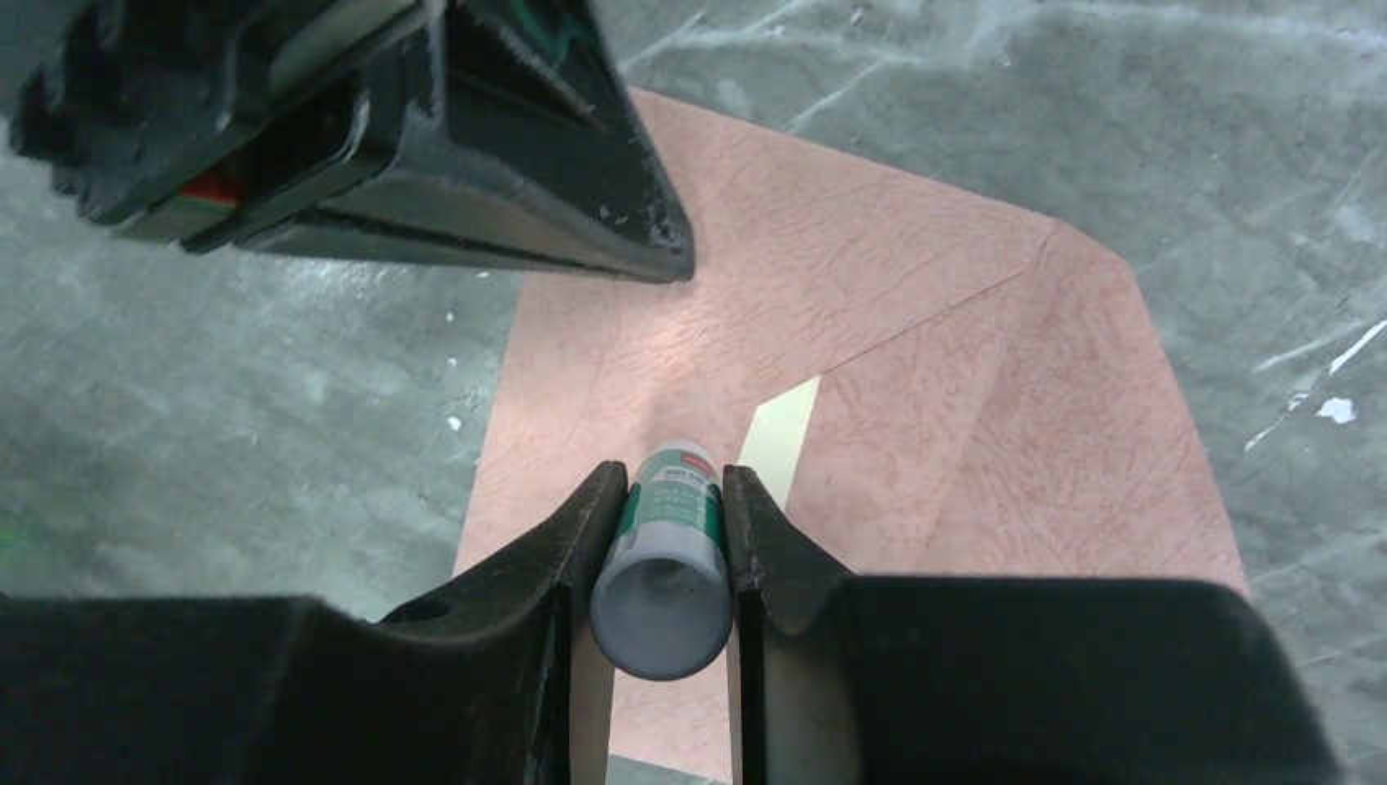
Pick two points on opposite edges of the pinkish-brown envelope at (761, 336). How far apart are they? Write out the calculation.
Real size ≈ 14.9 cm
Edges: (513, 330), (1161, 347)
Size in pixels = √((1161 - 513)² + (347 - 330)²) = 648 px
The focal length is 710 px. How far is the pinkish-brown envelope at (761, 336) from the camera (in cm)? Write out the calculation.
Distance = focal length · real size / size in pixels = 710 · 14.9 / 648 = 16.3 cm
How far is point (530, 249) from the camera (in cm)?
11.8
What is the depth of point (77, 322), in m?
0.168
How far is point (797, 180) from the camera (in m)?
0.155
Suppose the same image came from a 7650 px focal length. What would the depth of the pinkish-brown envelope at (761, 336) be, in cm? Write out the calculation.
Distance = focal length · real size / size in pixels = 7650 · 14.9 / 648 = 175.9 cm
